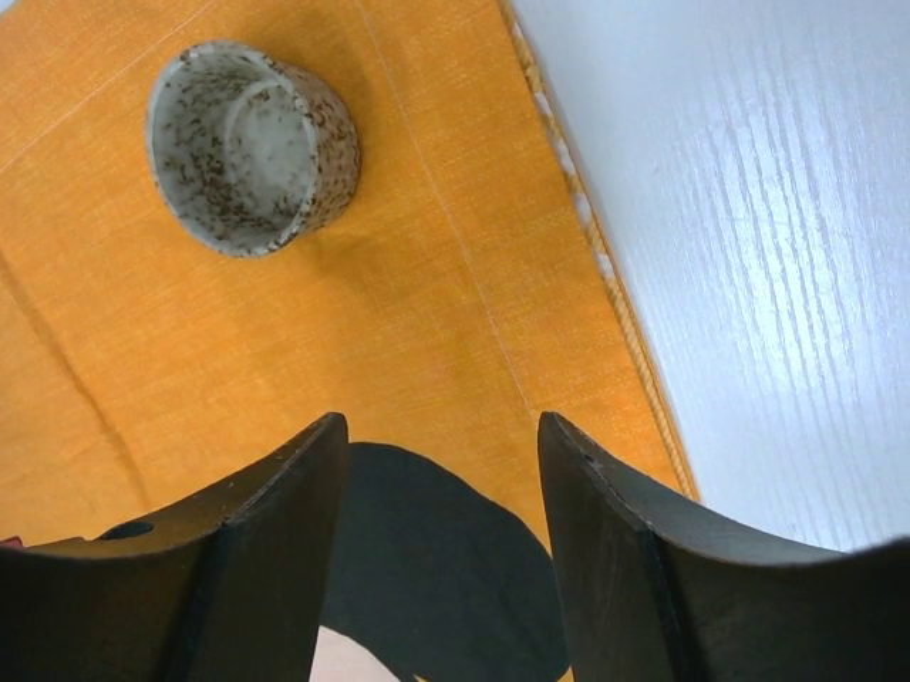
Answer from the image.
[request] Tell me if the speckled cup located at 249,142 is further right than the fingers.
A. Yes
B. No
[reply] B.
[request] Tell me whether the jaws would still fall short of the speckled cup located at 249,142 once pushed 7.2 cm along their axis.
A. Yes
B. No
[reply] A.
